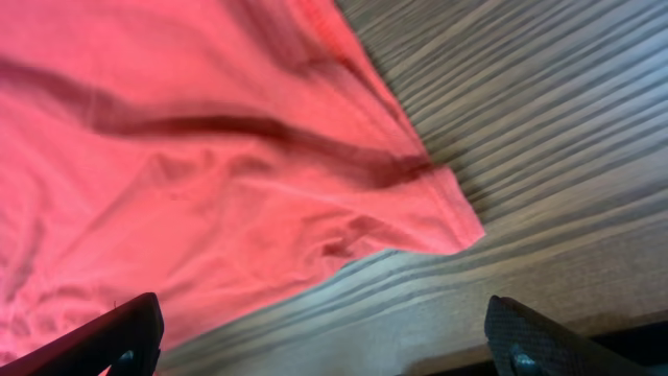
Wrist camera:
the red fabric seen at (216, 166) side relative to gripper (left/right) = left
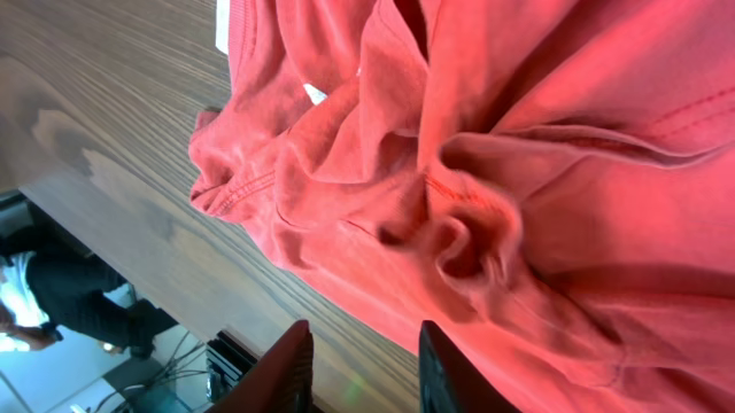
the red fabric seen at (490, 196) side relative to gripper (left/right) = right
